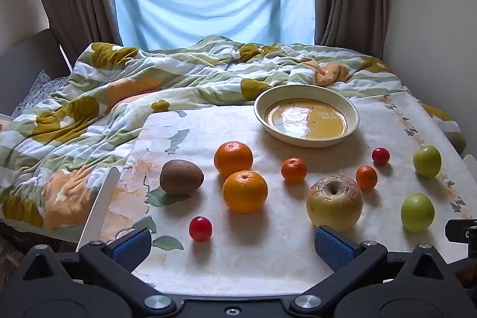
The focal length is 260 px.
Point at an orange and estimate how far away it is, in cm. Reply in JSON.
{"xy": [245, 188], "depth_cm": 30.4}
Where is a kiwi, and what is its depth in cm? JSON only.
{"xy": [180, 176], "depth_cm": 34.0}
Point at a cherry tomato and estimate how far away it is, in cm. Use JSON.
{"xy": [199, 227], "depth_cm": 29.1}
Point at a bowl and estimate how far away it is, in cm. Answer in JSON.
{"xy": [275, 94], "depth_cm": 49.9}
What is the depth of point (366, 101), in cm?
52.4
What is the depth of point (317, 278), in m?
0.255
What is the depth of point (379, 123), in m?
0.451
